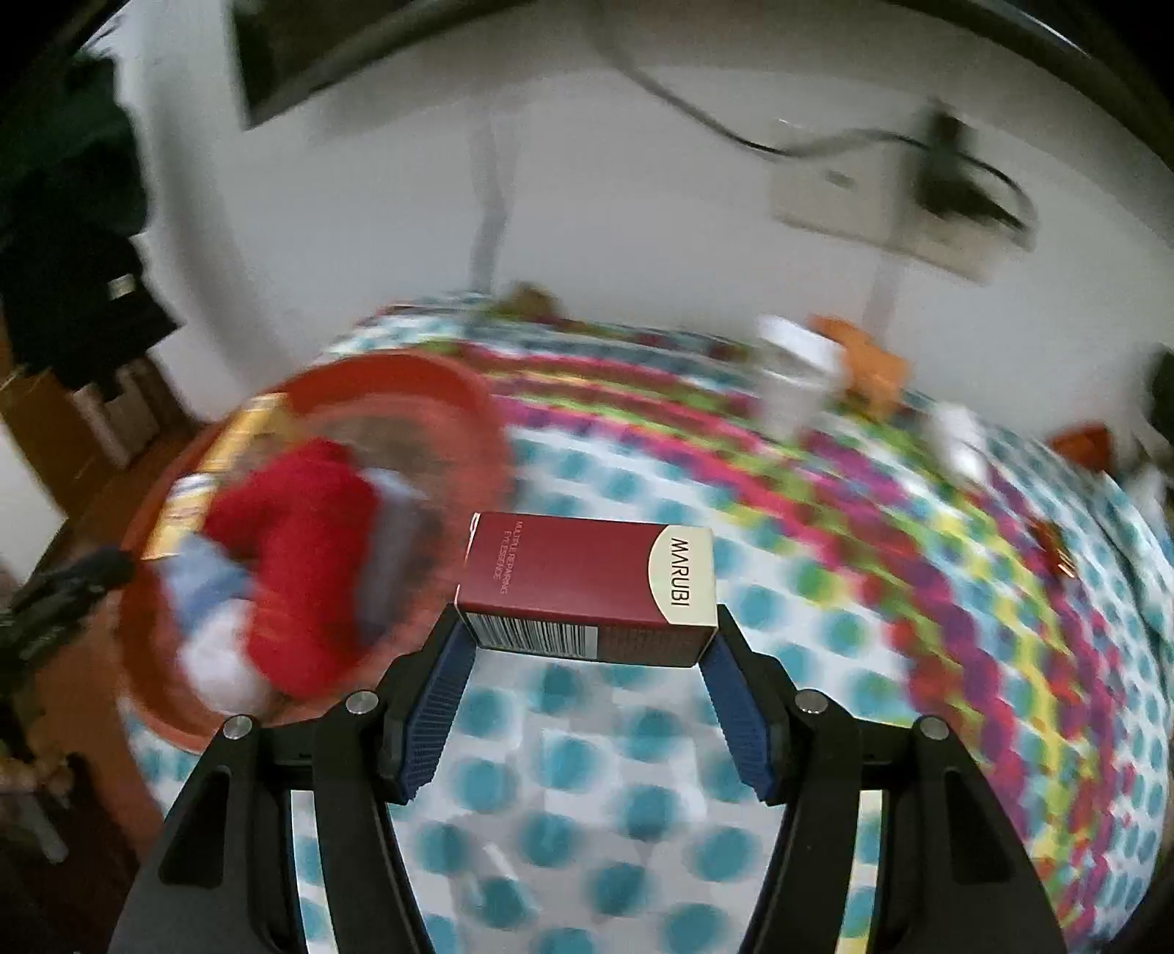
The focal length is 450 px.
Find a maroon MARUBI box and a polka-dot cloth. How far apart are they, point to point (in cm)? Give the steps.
Maroon MARUBI box: at (609, 591), depth ≈ 10.1 cm
Polka-dot cloth: at (588, 816), depth ≈ 14.3 cm
Difference in the image plane ≈ 10.2 cm
Depth difference = 14.3 - 10.1 = 4.2 cm
Straight-line distance = √(difference in the image plane² + depth difference²) = √(10.2² + 4.2²) = 11.0 cm
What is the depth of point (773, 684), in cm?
8.0
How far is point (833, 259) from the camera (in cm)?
26.9
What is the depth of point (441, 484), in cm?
27.3
